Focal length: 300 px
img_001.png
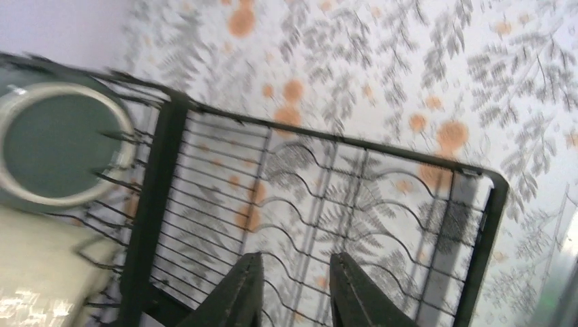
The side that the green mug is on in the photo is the left.
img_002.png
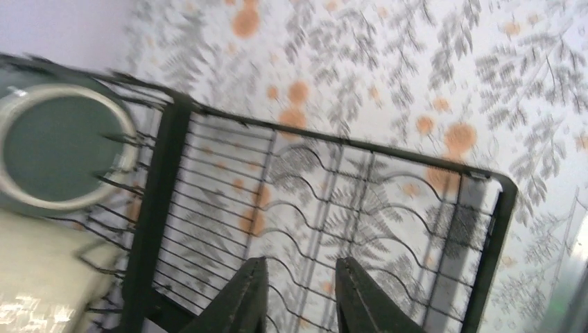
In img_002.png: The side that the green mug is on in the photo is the left.
